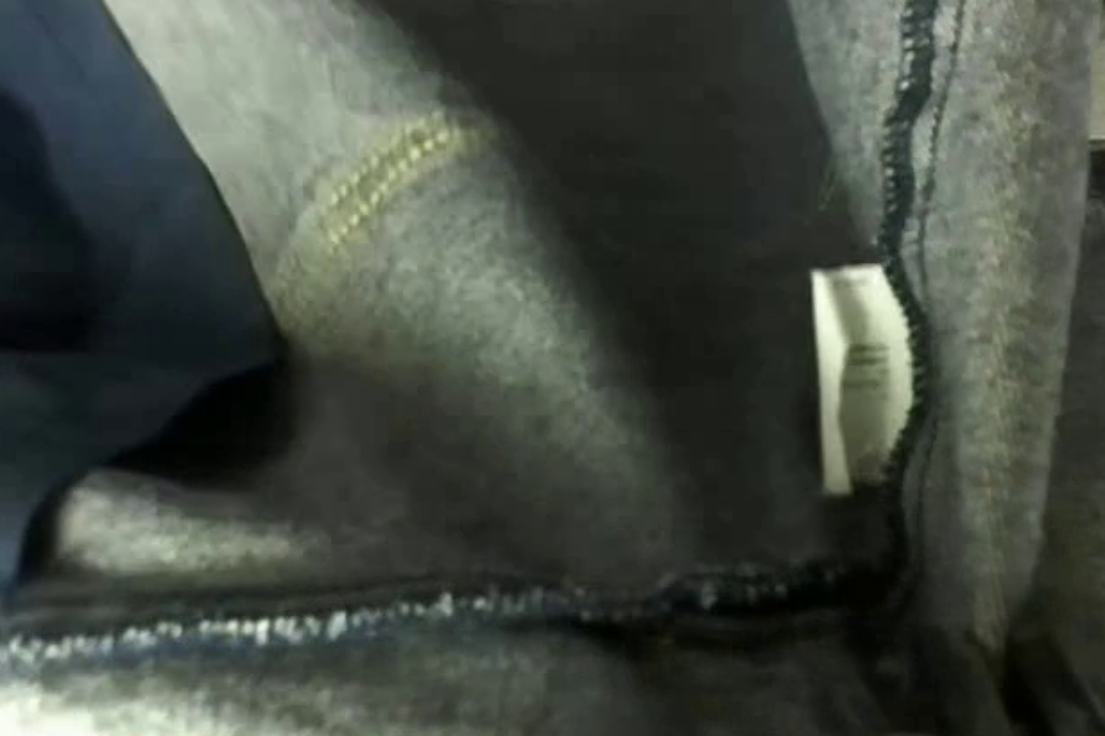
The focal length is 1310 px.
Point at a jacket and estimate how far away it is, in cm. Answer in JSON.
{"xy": [554, 368], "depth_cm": 18.1}
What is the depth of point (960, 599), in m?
0.16
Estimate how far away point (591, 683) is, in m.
0.16
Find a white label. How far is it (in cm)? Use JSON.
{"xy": [864, 382], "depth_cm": 17.3}
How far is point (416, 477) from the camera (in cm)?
17.4
